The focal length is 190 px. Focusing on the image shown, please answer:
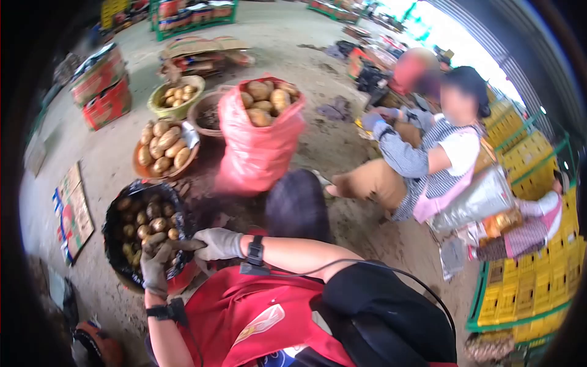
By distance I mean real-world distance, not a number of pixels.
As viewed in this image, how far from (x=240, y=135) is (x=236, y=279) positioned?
1.535 feet

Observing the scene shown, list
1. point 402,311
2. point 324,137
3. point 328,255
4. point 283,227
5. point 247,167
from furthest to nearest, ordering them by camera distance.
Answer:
1. point 324,137
2. point 247,167
3. point 283,227
4. point 328,255
5. point 402,311

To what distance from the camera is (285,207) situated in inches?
19.70

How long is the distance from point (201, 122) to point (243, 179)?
475 millimetres

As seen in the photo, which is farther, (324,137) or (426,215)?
(324,137)

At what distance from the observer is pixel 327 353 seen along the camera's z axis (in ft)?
0.506

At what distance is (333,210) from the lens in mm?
1026

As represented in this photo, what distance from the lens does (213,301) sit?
45.6 cm

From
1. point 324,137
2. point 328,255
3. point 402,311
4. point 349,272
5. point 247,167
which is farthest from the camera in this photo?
point 324,137

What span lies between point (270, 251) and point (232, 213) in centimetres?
56.6

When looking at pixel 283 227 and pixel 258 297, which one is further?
pixel 283 227

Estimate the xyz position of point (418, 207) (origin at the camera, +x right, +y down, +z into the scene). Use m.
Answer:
(0.554, 0.068, 0.805)

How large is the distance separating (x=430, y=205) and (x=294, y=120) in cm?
71.1

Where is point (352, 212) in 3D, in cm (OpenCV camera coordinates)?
(26.9, 11.2, 106.6)

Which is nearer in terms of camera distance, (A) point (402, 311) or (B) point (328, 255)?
(A) point (402, 311)

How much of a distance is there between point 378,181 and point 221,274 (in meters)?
0.625

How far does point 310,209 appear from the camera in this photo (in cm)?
50.4

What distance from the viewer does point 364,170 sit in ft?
2.122

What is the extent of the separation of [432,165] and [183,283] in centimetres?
97.1

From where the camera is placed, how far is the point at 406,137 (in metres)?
0.955

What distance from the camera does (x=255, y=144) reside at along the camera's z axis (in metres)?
0.582

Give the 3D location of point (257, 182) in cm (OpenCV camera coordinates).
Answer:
(-19.9, -4.7, 75.2)

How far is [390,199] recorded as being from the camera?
712mm
